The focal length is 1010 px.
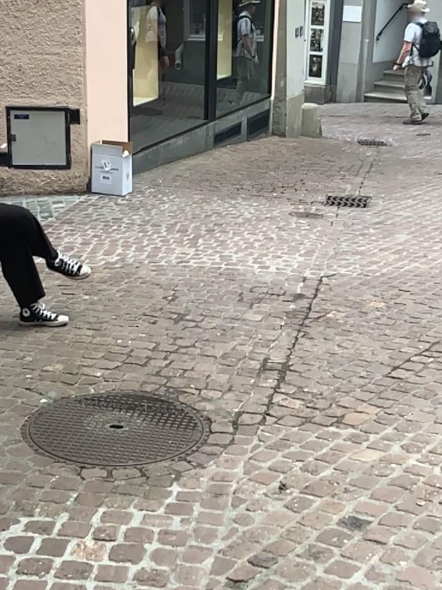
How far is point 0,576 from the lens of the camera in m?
2.85

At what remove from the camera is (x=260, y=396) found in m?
4.26

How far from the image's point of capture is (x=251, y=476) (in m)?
3.53

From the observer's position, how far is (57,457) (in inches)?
144

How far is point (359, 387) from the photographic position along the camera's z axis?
4.33 m

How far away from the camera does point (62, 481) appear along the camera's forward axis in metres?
3.47
